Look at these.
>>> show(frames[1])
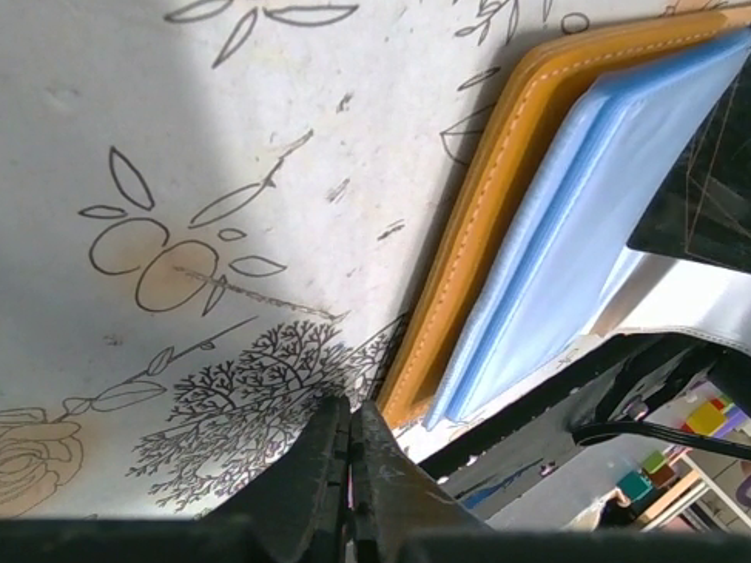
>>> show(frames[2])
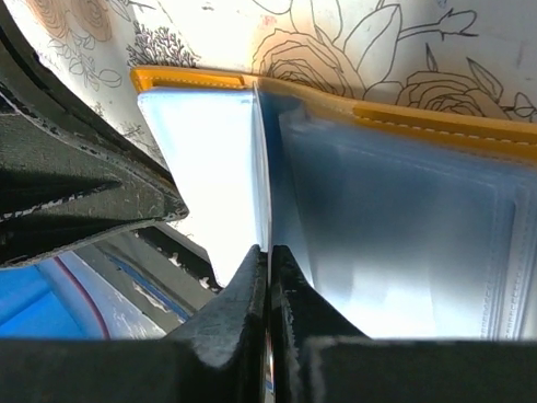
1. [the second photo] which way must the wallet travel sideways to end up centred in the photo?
left
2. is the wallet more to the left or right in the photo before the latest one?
right
